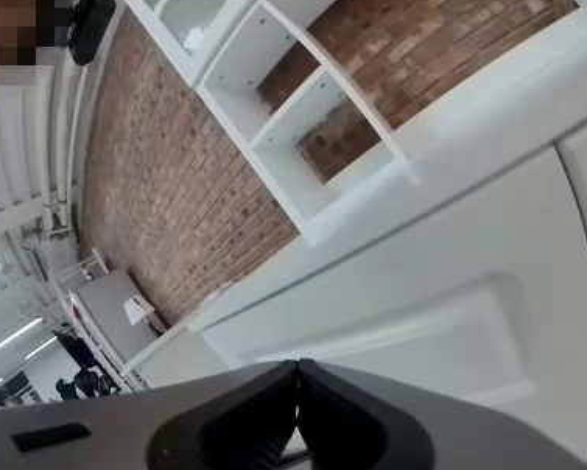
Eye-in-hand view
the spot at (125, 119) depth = 125.9 cm
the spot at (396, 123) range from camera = 64.1 cm
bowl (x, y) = not found
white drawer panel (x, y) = (427, 319)
